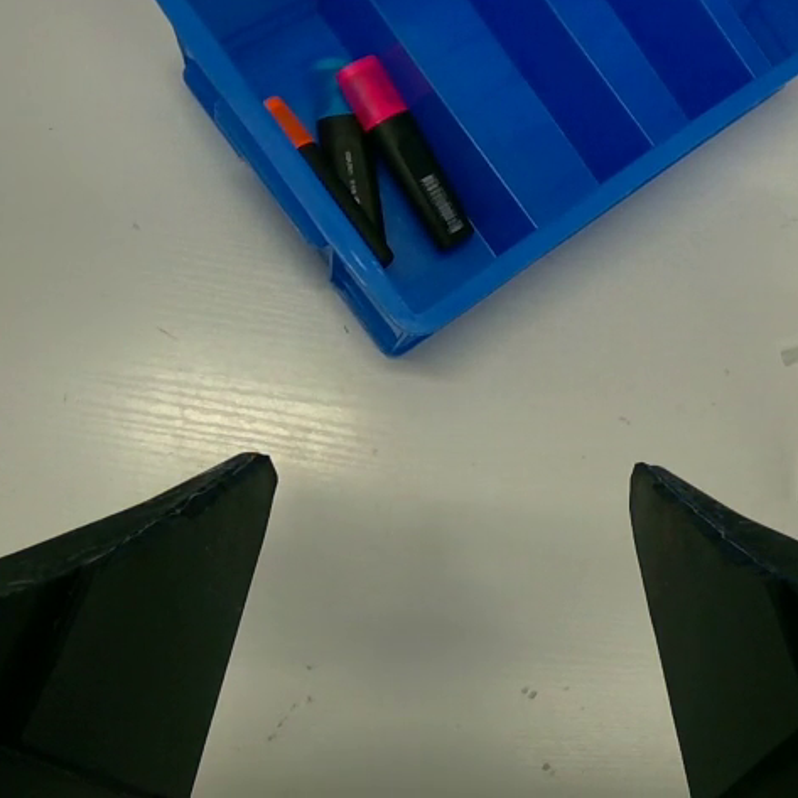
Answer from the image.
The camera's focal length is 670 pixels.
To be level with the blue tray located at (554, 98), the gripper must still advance 30 cm.
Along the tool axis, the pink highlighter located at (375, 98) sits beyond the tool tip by 25 cm.
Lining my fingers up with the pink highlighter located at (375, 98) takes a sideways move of 5 cm to the left.
